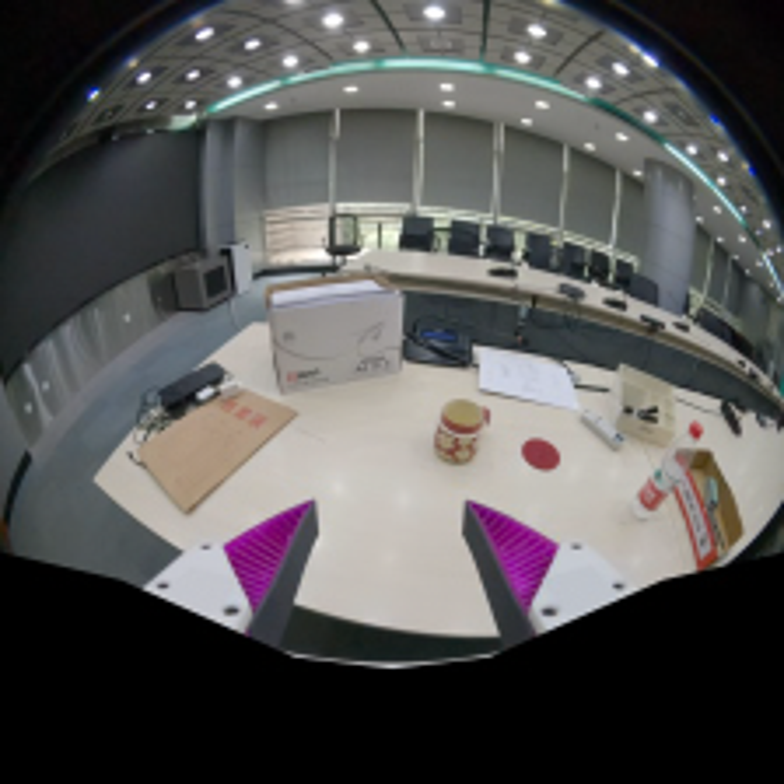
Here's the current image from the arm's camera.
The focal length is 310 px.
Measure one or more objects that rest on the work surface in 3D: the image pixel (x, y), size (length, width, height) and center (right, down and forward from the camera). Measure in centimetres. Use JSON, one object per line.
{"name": "patterned mug", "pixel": [460, 425], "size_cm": [11.5, 8.0, 9.2], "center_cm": [13.4, 7.1, 57.0]}

